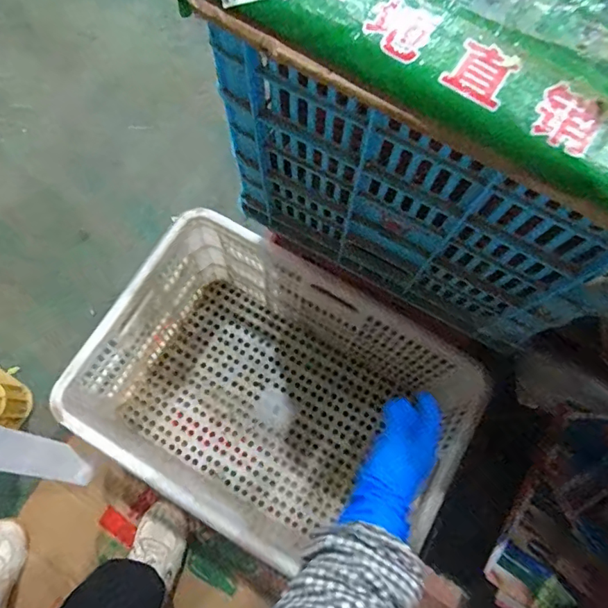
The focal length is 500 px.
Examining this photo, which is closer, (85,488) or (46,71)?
(85,488)

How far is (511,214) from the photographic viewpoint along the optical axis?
44.2 centimetres

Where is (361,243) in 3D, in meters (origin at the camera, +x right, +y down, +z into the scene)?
(0.075, -0.080, 0.660)

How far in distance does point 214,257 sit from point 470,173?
28.86 inches

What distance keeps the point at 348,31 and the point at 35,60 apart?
4.480 ft

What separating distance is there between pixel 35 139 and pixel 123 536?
3.236 ft

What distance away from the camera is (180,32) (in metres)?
1.401

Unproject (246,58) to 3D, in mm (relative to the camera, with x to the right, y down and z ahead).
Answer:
(-48, -205, 419)

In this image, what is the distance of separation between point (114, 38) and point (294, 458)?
1232 millimetres

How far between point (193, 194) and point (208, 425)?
20.92 inches

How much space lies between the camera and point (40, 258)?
1165 millimetres

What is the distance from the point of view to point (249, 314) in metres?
1.144

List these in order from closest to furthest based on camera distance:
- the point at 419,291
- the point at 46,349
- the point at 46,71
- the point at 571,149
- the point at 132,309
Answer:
the point at 571,149 → the point at 419,291 → the point at 132,309 → the point at 46,349 → the point at 46,71

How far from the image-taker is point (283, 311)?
1.132m

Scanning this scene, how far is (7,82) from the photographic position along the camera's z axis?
1.334 metres

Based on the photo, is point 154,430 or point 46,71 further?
point 46,71

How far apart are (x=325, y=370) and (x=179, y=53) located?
0.971m

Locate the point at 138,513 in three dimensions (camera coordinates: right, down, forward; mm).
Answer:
(-342, 434, 1035)

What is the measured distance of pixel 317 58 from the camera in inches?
13.83

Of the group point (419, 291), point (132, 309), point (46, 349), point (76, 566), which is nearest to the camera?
point (419, 291)

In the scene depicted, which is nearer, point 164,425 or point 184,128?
point 164,425

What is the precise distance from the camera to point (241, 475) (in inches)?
41.16

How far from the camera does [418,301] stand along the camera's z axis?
0.725 meters
